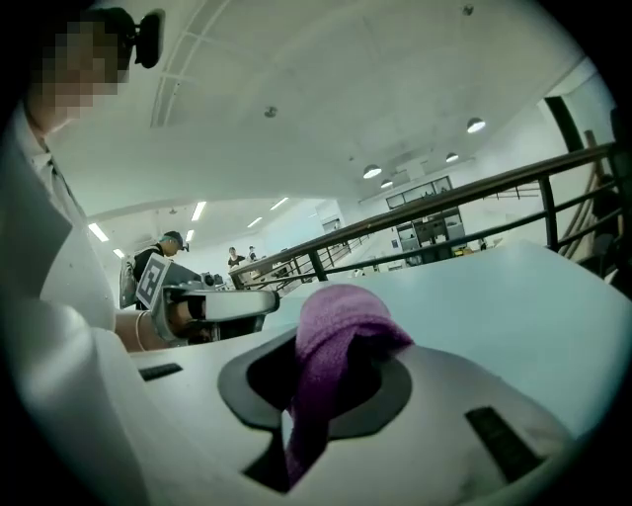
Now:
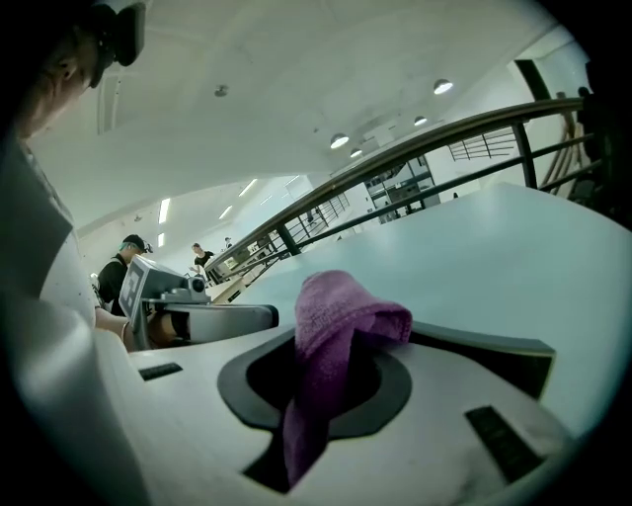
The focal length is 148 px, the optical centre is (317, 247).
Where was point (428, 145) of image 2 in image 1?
[457, 199]
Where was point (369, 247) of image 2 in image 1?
[394, 288]
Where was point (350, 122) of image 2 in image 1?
[384, 153]
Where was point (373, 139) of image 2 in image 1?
[405, 172]
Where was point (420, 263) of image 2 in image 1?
[435, 311]
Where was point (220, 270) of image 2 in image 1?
[243, 278]
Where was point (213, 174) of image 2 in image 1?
[252, 187]
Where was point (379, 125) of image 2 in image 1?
[412, 158]
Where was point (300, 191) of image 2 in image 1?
[328, 213]
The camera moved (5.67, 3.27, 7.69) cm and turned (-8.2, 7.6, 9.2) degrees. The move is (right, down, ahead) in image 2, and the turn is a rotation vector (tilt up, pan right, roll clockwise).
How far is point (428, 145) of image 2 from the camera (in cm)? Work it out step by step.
Match in image 1: (457, 199)
Lens distortion: too large to triangulate
Depth by eye ≈ 43.7 cm
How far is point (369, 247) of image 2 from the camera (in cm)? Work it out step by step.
Match in image 1: (394, 288)
Lens distortion: too large to triangulate
Depth by eye ≈ 45.3 cm
